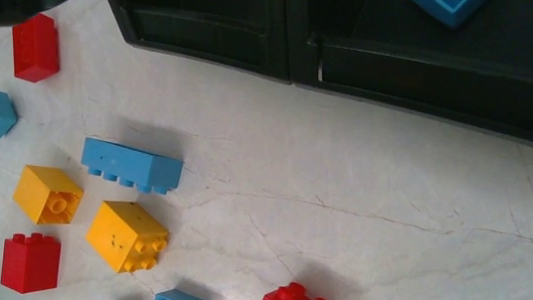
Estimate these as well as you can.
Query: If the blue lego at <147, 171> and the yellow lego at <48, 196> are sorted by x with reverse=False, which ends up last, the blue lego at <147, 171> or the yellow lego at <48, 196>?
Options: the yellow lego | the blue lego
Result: the blue lego
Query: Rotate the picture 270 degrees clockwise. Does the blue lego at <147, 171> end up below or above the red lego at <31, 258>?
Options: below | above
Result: above
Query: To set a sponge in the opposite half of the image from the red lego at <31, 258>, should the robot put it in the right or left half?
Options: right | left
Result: right
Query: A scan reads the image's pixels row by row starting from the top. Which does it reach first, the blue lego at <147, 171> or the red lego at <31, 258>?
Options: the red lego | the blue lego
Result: the blue lego
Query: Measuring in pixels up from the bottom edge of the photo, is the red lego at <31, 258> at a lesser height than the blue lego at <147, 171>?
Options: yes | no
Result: yes
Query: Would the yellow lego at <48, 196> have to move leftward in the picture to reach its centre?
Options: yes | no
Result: no
